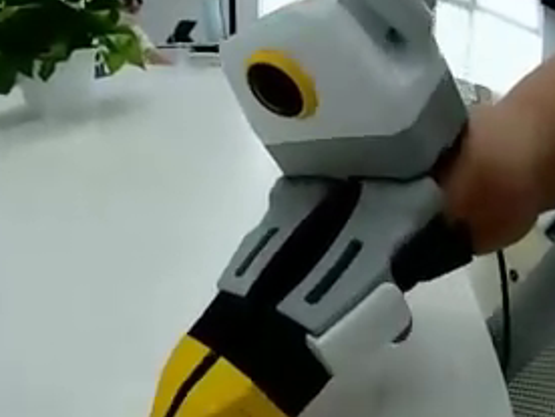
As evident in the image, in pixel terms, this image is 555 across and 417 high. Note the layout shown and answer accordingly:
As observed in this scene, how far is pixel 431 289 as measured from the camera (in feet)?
0.97

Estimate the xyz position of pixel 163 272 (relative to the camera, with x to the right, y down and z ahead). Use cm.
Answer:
(-7.0, 4.0, 25.6)

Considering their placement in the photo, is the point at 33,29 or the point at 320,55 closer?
the point at 320,55

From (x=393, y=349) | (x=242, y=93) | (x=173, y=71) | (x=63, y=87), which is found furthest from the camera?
(x=173, y=71)

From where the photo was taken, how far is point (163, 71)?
1457mm

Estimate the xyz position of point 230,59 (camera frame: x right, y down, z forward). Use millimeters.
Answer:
(-13, -53, 145)

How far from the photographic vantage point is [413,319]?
255mm

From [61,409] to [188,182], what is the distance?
283 millimetres

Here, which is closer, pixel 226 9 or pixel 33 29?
pixel 33 29

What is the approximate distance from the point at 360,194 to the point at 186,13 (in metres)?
5.07

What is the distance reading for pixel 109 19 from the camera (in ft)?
2.17

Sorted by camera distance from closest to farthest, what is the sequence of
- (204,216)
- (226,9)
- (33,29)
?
(204,216) < (33,29) < (226,9)

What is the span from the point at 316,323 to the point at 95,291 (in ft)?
0.54

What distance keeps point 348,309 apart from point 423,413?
4.31 inches

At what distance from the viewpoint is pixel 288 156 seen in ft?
0.55

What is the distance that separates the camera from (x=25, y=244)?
0.885ft

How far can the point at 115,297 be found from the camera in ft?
0.74

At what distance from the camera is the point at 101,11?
642mm

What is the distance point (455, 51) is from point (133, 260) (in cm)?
557.4

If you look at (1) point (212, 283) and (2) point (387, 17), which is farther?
(1) point (212, 283)

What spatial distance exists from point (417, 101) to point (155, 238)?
0.22m

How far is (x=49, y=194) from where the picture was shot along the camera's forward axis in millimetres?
357

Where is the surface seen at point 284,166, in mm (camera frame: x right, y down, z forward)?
(3, -18, 178)
